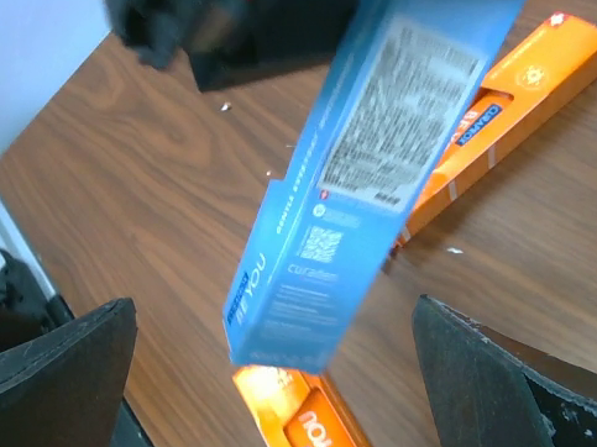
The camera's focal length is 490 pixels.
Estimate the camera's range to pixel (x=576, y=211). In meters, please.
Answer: ~0.278m.
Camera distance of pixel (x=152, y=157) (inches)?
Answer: ~17.0in.
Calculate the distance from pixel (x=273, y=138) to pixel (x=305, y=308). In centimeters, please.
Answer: ~24.4cm.
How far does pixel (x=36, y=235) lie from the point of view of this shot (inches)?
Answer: ~17.8in.
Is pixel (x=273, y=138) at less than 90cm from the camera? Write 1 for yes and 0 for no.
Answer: 1
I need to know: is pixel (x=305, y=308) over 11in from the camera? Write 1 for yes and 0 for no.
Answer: 0
